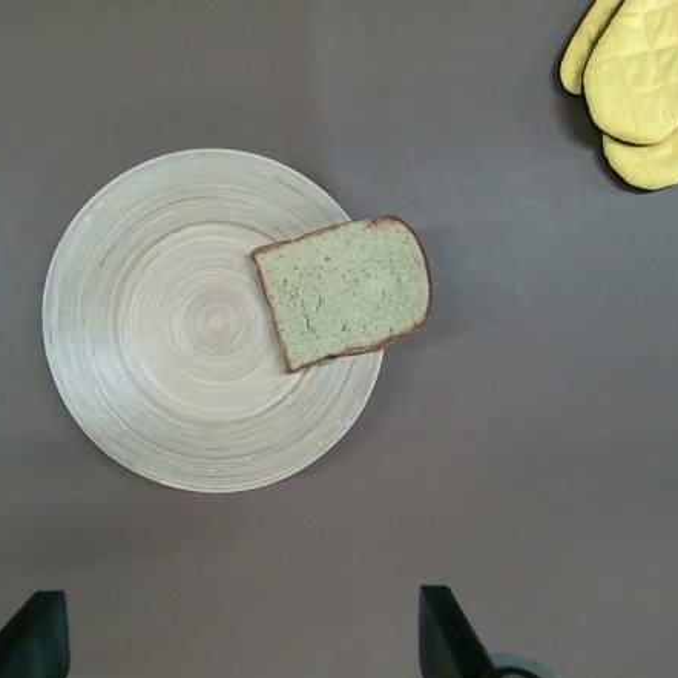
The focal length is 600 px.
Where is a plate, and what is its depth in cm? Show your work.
Location: (164, 330)
Edges: (163, 157), (248, 488)
Span in the image = √((248 − 163)² + (488 − 157)²) = 342 px
True span ≈ 30.4 cm
Depth = focal length × true span ÷ span in the image = 600 × 30.4 ÷ 342 = 53.3 cm
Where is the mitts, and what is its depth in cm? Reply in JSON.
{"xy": [671, 75], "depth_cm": 52.6}
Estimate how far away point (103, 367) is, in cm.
54.3
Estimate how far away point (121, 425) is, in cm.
54.3
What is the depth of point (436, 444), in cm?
57.6
